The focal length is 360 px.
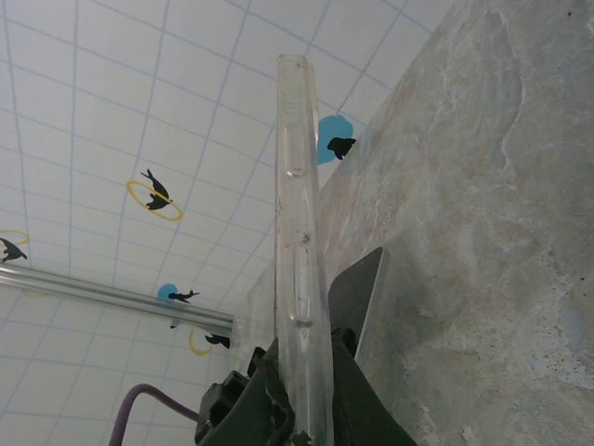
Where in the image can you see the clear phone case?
[295,186]

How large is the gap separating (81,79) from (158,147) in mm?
127

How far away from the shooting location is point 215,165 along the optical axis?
0.568m

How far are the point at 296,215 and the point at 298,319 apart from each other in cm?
2.7

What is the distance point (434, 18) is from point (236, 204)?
15.70 inches

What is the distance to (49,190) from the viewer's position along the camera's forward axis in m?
0.605

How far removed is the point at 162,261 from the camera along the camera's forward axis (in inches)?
29.65

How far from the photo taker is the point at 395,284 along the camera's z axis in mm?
324

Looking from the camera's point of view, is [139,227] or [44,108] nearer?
[44,108]

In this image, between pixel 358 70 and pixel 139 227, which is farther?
pixel 139 227

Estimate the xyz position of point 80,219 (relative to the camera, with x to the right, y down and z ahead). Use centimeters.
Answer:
(-40.3, -0.7, 65.9)

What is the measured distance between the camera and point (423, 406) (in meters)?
0.251

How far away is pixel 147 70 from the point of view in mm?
457

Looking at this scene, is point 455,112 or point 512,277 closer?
point 512,277

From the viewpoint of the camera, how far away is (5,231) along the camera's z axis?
0.682m

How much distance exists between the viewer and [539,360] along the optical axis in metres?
0.189

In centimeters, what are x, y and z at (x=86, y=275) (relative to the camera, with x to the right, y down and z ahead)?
(-46.9, 11.4, 79.0)

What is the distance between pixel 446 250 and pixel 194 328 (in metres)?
0.745
